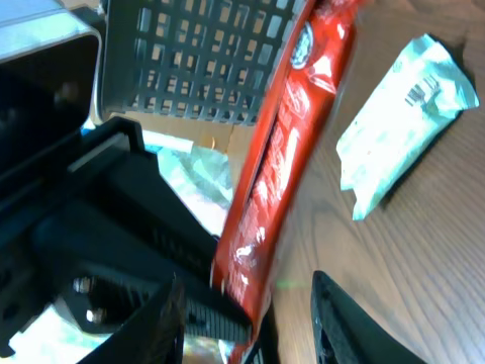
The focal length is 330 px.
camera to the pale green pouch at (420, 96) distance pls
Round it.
About 22 centimetres from the camera.
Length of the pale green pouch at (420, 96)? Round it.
Roughly 11 centimetres at its longest.
